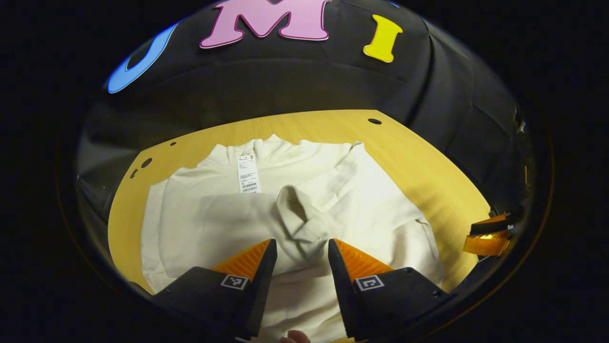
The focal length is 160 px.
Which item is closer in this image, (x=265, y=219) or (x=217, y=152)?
(x=265, y=219)

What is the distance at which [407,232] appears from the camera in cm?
17.3

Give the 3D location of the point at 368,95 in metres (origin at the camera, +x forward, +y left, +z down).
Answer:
(0.517, -0.267, -0.377)

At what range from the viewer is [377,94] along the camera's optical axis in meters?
0.513

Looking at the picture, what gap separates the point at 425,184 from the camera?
10.58 inches

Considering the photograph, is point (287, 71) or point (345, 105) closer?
point (287, 71)

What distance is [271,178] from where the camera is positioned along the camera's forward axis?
0.841 ft

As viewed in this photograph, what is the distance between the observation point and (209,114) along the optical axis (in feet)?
1.332

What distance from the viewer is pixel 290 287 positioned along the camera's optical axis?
5.14 inches

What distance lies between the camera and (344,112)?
55.3 centimetres

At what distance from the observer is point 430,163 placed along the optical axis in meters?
0.326

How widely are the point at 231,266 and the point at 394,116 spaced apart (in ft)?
2.598

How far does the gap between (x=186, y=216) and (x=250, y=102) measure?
1.368 feet

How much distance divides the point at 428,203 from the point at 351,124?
361 millimetres

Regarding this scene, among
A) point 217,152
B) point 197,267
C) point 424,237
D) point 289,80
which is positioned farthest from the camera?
point 289,80

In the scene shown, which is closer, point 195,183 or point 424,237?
point 424,237

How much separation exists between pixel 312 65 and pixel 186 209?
54.5 cm

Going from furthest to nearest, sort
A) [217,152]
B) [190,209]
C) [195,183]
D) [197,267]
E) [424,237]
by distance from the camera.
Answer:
[217,152] > [195,183] > [190,209] > [424,237] > [197,267]

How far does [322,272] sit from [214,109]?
0.553 meters

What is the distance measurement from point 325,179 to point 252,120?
0.377 m

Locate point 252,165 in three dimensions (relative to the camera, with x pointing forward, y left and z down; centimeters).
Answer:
(28.3, 9.9, -2.1)

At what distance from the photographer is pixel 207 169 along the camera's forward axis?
26.6 centimetres

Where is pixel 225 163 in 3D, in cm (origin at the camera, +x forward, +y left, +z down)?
(28.6, 16.2, -2.7)
